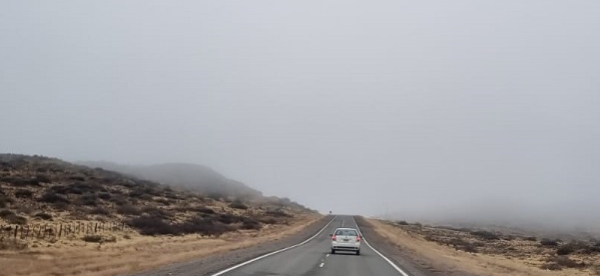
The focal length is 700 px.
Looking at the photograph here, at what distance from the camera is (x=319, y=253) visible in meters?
38.1

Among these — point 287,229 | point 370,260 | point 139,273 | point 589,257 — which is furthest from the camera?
point 287,229

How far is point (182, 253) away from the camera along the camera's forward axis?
3354 cm

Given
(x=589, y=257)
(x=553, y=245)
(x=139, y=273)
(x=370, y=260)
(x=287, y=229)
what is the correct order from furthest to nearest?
(x=287, y=229)
(x=553, y=245)
(x=589, y=257)
(x=370, y=260)
(x=139, y=273)

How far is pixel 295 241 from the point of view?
172 feet

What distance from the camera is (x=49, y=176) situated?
75.2 meters

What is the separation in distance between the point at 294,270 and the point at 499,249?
3386 cm

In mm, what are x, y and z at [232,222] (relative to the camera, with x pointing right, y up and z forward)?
(-6842, -8568, 72297)

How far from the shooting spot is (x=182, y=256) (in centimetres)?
3145

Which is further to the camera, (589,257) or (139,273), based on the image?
(589,257)

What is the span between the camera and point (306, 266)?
92.4ft

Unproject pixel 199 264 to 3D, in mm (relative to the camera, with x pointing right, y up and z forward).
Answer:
(-3870, -4871, 27617)

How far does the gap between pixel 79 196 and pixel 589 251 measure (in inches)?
1643

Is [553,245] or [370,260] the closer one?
[370,260]

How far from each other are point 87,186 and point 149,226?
22.7 meters

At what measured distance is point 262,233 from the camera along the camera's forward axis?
64.1m

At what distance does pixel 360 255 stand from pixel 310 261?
7302 mm

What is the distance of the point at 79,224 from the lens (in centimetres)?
4611

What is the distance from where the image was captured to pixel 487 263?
35415 millimetres

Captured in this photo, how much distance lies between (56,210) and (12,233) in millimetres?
16467

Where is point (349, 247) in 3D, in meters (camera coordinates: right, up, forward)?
(2.72, -5.89, 38.13)

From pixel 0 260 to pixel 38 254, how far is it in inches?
140

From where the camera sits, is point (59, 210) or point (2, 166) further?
point (2, 166)
